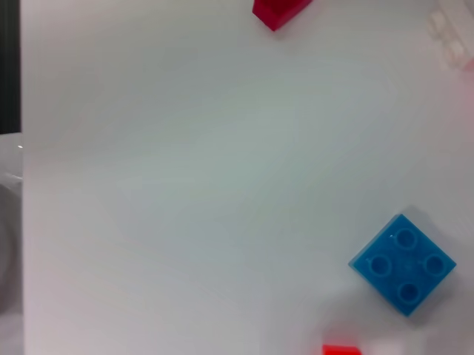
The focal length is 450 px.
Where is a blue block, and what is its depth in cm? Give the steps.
Pixel: (402, 264)
Edges: (374, 238), (431, 291)
Apparent span = sqrt((431 - 374)**2 + (291 - 238)**2) = 78 px
True span ~ 3.1 cm
Distance from the camera = focal length * true span / apparent span = 450 * 3.1 / 78 = 17.9 cm
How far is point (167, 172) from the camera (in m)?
0.211
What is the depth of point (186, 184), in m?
0.210
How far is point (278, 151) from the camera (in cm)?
20.9
